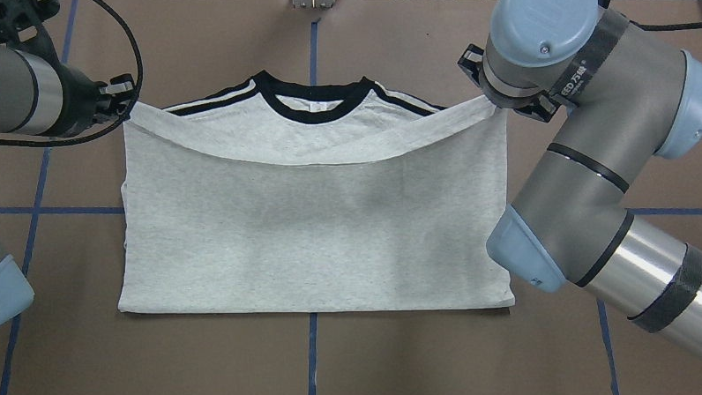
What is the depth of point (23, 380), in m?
0.809
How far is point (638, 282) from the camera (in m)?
0.498
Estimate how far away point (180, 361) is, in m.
0.821
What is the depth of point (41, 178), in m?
0.912
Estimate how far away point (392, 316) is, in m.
0.846
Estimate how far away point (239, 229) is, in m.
0.878
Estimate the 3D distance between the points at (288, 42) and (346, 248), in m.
0.383
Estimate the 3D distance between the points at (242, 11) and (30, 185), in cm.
44.7
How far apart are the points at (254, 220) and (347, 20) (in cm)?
40.1
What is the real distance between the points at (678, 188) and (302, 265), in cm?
57.5
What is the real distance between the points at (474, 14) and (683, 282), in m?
0.703
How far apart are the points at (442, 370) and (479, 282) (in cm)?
13.4
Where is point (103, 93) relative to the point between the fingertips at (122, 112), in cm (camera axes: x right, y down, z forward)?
1.8, 1.2, -11.4
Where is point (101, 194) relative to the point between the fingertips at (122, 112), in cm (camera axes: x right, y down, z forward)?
-7.2, 8.4, 12.7
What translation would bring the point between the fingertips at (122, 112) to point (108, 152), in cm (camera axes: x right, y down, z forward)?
-7.3, 1.7, 15.9
